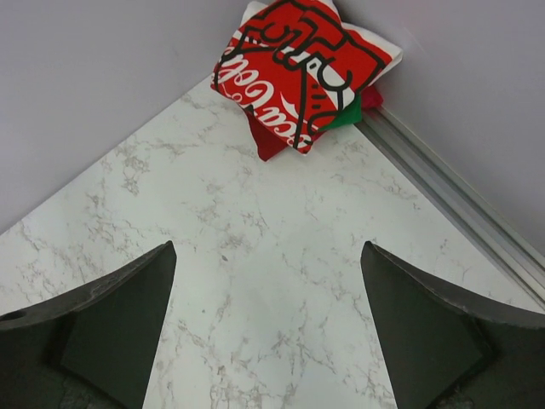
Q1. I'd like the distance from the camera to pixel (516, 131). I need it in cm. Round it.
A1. 32 cm.

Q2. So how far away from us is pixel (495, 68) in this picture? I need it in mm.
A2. 294 mm.

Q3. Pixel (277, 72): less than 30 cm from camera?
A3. No.

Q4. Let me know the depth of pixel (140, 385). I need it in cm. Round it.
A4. 11 cm.

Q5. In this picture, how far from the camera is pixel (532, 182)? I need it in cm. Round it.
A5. 34 cm.

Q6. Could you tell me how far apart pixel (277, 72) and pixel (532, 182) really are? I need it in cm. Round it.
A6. 32 cm.

